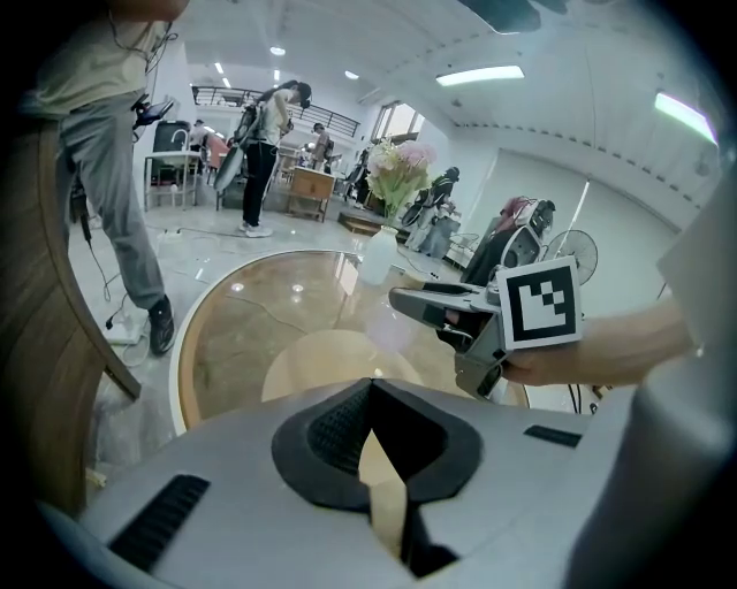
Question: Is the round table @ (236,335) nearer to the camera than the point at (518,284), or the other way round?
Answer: point at (518,284)

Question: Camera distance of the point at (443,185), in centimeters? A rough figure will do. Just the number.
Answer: 234

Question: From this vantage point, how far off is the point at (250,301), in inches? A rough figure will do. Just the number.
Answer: 10

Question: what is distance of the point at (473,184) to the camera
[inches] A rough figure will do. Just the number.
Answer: 105

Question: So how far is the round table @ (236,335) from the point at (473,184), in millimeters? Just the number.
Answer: 3908

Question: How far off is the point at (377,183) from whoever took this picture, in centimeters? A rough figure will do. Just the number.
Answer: 32

